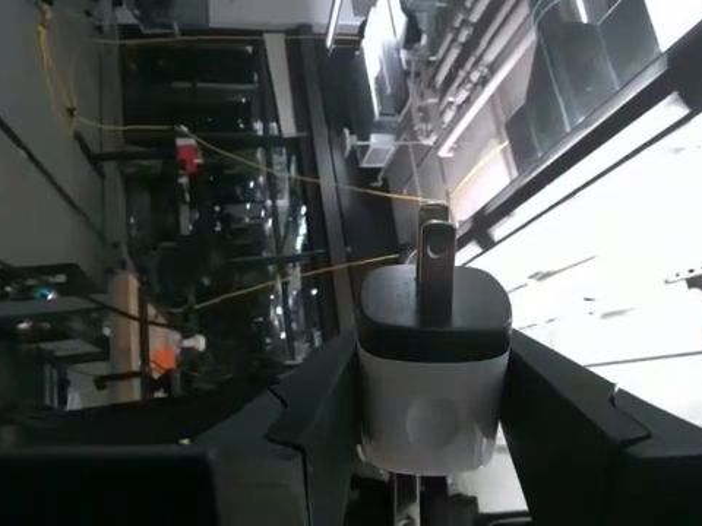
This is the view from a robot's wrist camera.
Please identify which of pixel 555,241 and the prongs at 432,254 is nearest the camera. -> The prongs at 432,254 is closer to the camera.
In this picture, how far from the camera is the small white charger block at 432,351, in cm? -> Approximately 8.3 cm.
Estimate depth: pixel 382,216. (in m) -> Roughly 5.090 m.
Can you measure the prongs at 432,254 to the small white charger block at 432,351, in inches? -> The distance is about 0.7 in.
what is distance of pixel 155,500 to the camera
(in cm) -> Somewhere near 3.7 cm.
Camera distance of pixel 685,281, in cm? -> Around 145.3 cm.
